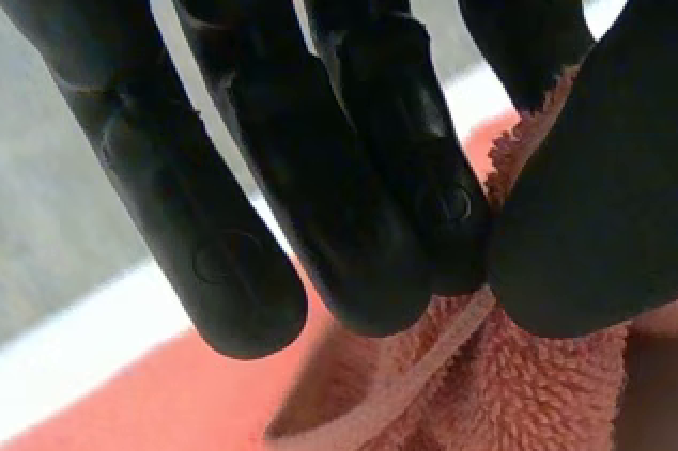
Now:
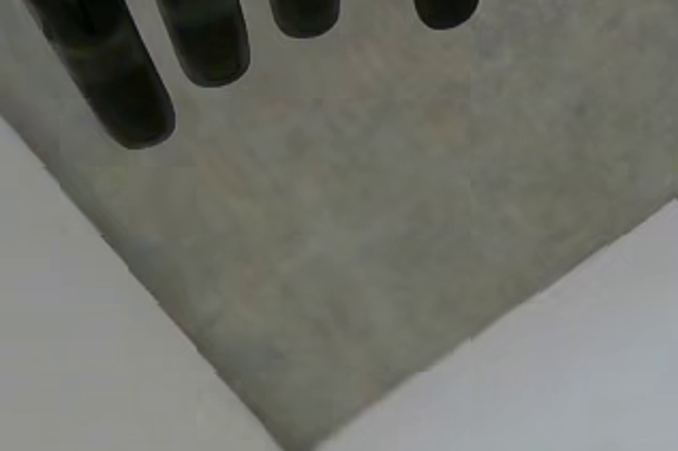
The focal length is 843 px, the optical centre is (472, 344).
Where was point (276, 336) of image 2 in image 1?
out of view
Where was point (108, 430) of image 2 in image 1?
out of view
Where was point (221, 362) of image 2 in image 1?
out of view
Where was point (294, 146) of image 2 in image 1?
out of view
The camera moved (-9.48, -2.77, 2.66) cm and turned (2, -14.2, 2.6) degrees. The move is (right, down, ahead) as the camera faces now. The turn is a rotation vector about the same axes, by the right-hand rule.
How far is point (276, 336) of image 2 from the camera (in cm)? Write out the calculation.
Same point in image 1: out of view, so can't triangulate
Depth by eye ~ 69.0 cm
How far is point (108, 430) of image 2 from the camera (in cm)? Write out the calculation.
Same point in image 1: out of view, so can't triangulate
Depth by eye ~ 50.0 cm
